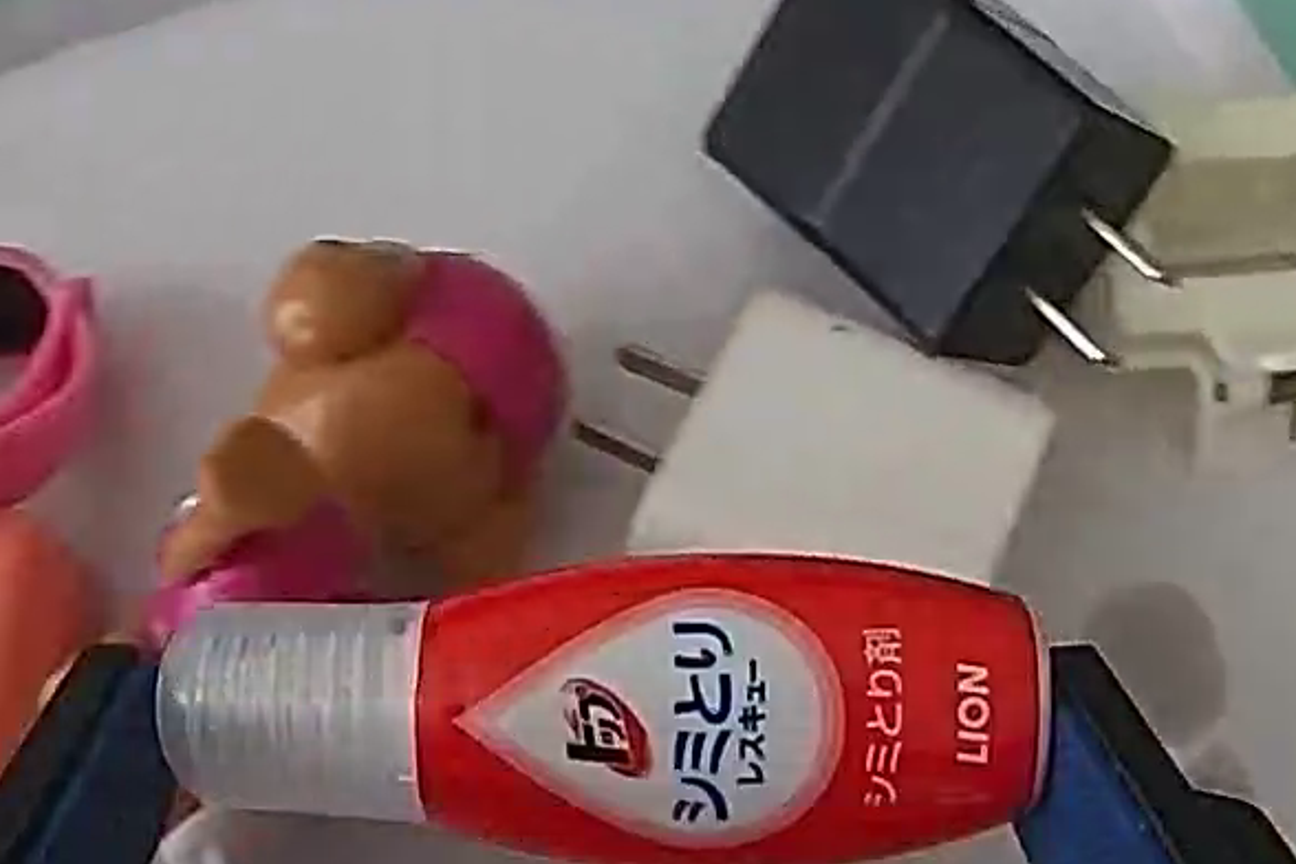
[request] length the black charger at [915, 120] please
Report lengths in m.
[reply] 0.056 metres.
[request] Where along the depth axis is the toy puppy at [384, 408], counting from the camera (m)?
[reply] Its depth is about 0.157 metres.
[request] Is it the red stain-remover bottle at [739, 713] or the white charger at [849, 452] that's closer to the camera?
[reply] I'd say the red stain-remover bottle.
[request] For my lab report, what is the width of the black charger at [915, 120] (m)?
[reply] Approximately 0.039 metres.
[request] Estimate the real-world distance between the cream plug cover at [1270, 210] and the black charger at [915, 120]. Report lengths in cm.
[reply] Estimated: 5.9 centimetres.
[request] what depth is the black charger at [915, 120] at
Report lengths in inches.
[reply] 6.5 inches from the camera.
